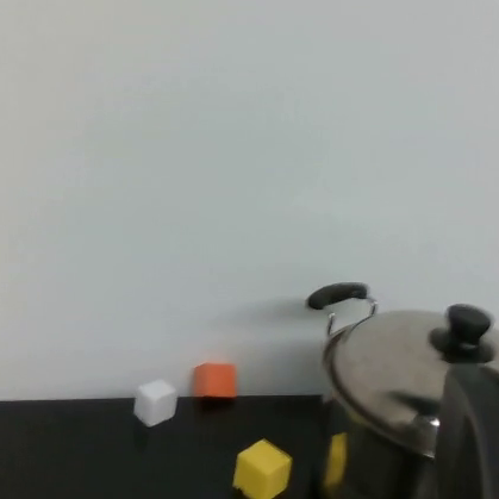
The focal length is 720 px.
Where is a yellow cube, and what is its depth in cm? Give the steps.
Location: (263, 466)
Edge pixels: (238, 457), (284, 488)
Size in pixels = √((284 − 238)² + (488 − 457)²) = 55 px
Actual size ≈ 5.3 cm
Depth = focal length × actual size ÷ size in pixels = 720 × 5.3 ÷ 55 = 69.4 cm
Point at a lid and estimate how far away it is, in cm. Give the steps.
Location: (388, 362)
Edge pixels: (354, 415), (490, 320)
Size in pixels = √((490 − 354)² + (415 − 320)²) = 166 px
Actual size ≈ 14.1 cm
Depth = focal length × actual size ÷ size in pixels = 720 × 14.1 ÷ 166 = 61.2 cm
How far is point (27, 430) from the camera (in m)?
0.713
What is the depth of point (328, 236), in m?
0.776
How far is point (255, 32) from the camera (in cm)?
66.9
